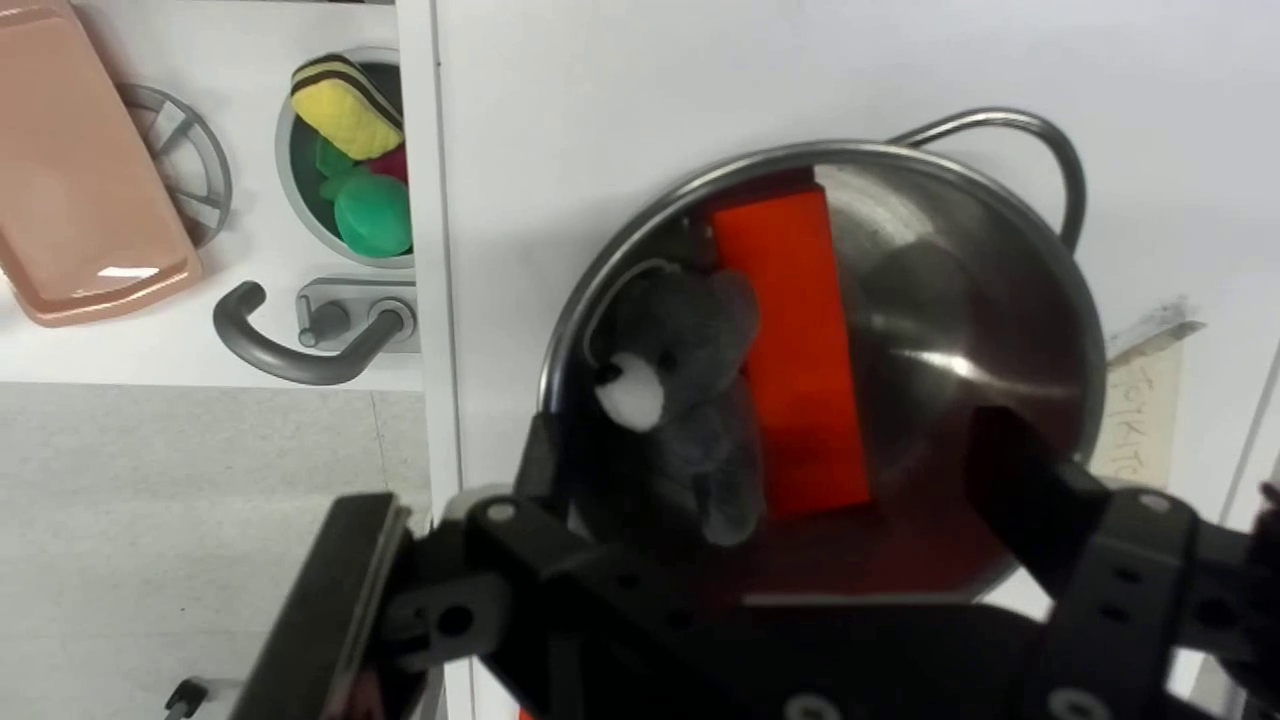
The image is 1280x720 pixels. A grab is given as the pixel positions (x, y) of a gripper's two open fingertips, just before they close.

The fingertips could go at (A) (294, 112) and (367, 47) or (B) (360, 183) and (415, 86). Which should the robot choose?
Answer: A

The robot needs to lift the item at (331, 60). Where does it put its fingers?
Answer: [[294, 120], [394, 70]]

